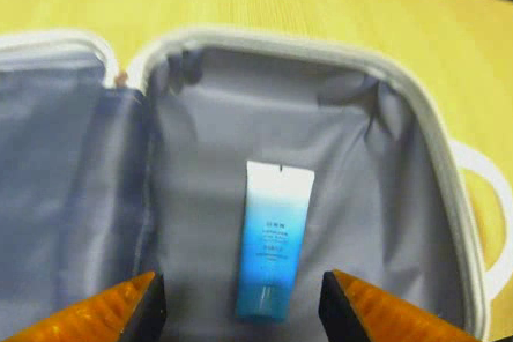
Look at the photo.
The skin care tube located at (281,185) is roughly 35 millimetres across.
